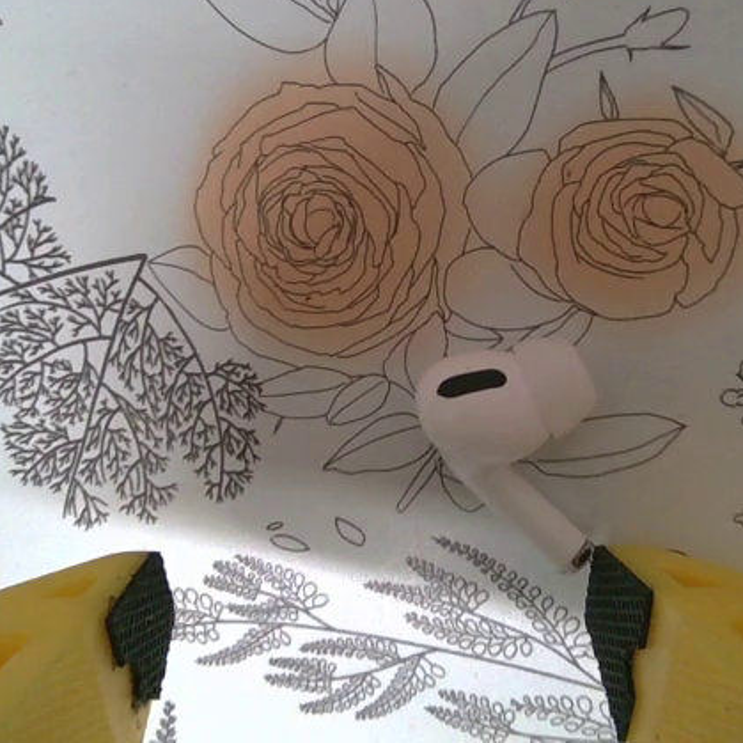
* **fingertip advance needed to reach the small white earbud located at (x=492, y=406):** 0.010 m
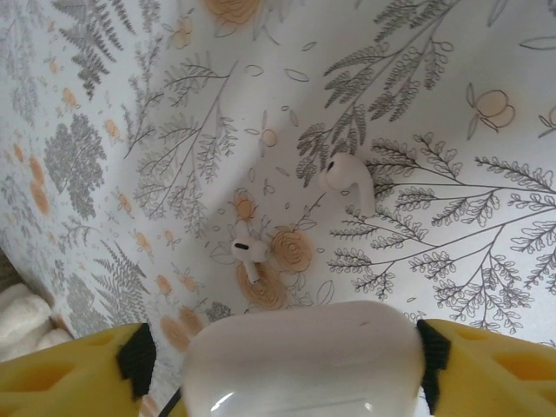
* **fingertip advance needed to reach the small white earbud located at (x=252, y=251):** 0.100 m
